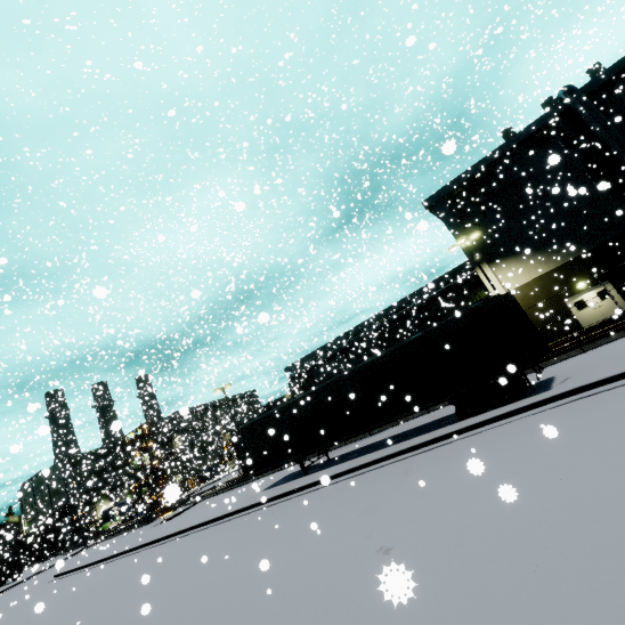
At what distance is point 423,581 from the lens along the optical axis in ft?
18.1

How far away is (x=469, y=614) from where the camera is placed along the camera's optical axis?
443 centimetres

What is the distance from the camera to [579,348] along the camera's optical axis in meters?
18.3

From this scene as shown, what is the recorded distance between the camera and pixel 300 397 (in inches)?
742

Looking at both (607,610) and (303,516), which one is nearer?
(607,610)

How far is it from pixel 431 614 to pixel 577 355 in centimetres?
1766

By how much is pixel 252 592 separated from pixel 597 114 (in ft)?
114

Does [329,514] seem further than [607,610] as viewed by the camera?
Yes

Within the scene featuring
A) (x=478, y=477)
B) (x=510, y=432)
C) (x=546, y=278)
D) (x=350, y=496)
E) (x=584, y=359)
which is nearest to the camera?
(x=478, y=477)

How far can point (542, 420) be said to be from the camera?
429 inches

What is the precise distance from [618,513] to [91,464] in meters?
88.5

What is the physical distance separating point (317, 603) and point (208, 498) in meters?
31.6

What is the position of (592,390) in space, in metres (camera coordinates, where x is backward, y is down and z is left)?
(-11.24, 2.24, -8.10)

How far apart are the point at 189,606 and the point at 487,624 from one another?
24.6ft

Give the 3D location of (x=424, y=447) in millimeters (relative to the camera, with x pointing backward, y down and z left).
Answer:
(-13881, 4919, -4060)

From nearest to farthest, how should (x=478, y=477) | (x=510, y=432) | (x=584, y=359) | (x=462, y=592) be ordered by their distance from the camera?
(x=462, y=592) → (x=478, y=477) → (x=510, y=432) → (x=584, y=359)

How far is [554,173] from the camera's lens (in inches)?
1167

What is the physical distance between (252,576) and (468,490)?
5378mm

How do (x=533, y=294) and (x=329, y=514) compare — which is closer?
(x=329, y=514)

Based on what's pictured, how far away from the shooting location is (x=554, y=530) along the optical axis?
17.4ft

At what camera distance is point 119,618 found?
404 inches

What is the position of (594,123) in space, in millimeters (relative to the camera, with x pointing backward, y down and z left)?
(-26719, -13535, -20021)

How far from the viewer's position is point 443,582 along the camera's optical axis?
528 cm
